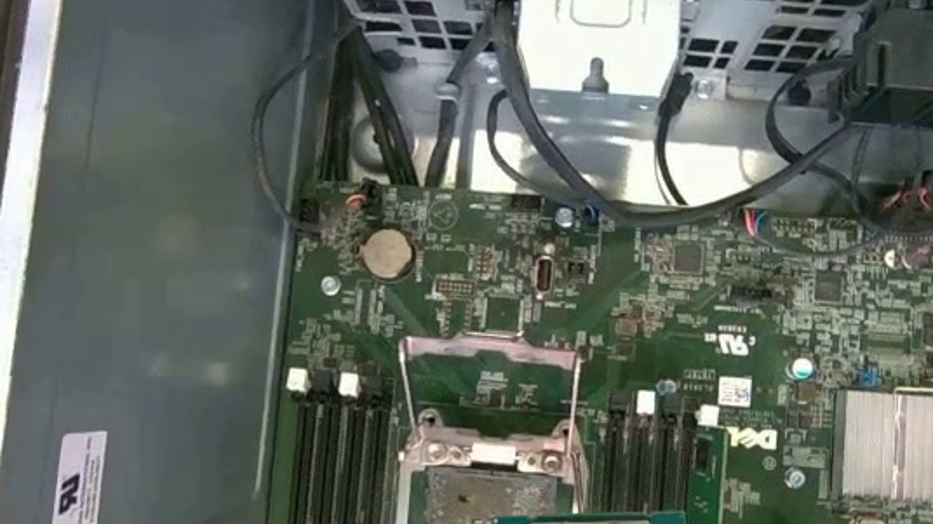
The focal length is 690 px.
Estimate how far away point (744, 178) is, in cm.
29.9
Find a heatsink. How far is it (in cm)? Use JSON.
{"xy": [895, 437], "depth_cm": 26.7}
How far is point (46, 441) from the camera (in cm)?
15.9
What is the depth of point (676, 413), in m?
0.265
